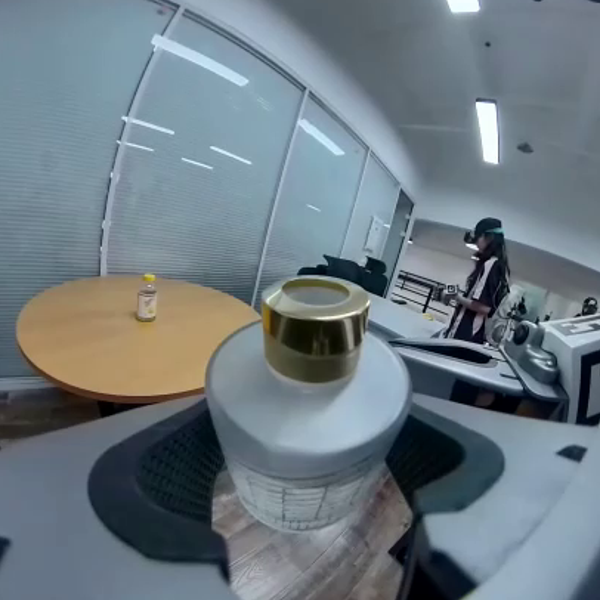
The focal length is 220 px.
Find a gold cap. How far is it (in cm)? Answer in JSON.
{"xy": [315, 327], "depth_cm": 4.8}
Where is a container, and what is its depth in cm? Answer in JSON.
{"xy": [308, 418], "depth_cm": 5.3}
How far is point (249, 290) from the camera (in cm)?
180.5
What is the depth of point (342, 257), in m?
2.59
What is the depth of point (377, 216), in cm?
289.4
